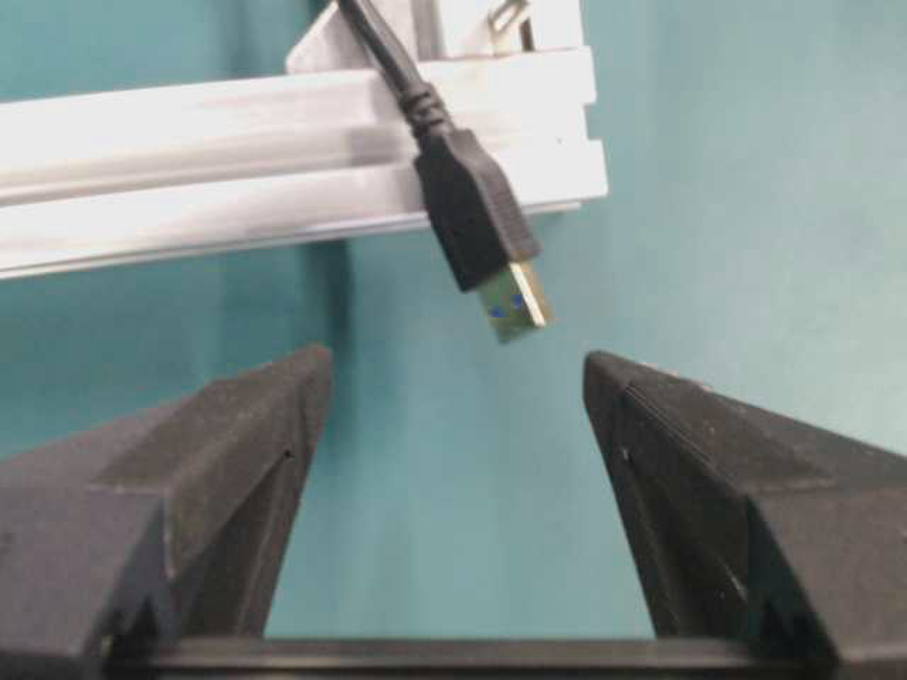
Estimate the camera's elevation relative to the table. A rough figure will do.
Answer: It's 20 cm up.
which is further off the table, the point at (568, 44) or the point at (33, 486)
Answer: It's the point at (33, 486).
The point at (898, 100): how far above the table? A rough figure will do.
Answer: It's 0 cm up.
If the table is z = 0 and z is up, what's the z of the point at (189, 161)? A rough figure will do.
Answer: Its height is 2 cm.
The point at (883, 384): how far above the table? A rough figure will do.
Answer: It's 0 cm up.
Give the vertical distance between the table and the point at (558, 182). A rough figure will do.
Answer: It's 3 cm up.
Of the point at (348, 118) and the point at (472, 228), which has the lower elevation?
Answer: The point at (348, 118) is lower.
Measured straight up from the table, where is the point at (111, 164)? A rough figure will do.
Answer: It's 2 cm up.
